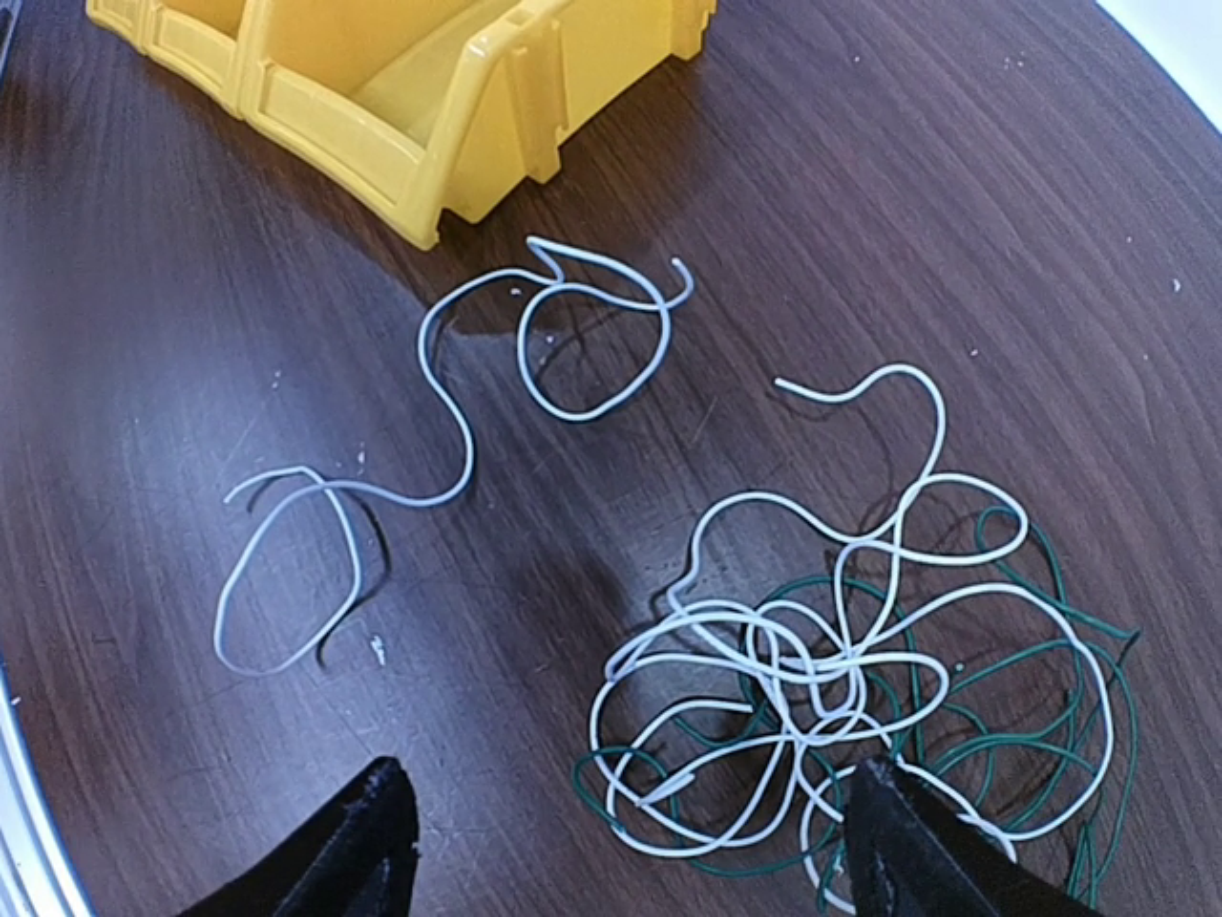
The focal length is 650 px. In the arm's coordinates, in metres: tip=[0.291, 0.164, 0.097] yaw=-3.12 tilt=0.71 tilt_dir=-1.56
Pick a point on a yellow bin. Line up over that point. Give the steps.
Yellow bin: pixel (451, 134)
Going straight down, the gripper lands at: (628, 732)
Error right in the picture ≈ -0.047 m
Error up in the picture ≈ 0.158 m
Picture right, in the arm's axes = (cos(yaw), sin(yaw)) = (cos(-3.12), sin(-3.12)) = (-1.000, -0.022)
Picture up, in the arm's axes = (-sin(yaw), cos(yaw)) = (0.022, -1.000)
Move = error right × picture right + error up × picture up = -0.047 × (-1.000, -0.022) + 0.158 × (0.022, -1.000) = (0.050, -0.157) m
Target = tip + move = (0.291, 0.164) + (0.050, -0.157) = (0.341, 0.007) m
Length of the move = √(0.050² + (-0.157)²) = 0.165 m
Already lined up (within 0.02 m)? 0.165 ≥ 0.02, so no
